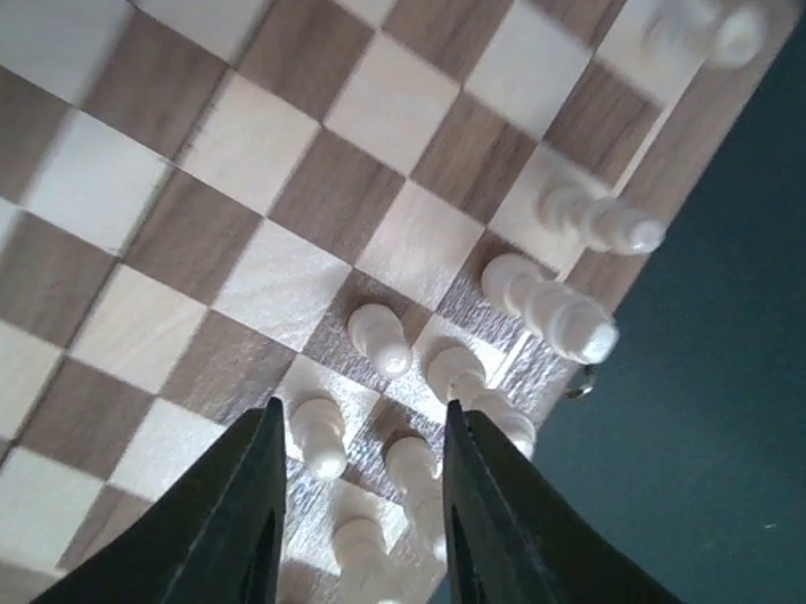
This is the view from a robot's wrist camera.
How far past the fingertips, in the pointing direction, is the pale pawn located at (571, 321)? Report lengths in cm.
5.3 centimetres
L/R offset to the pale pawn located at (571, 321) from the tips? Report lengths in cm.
4.8 centimetres right
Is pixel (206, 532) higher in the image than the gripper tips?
no
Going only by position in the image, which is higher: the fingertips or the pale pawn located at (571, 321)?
the pale pawn located at (571, 321)
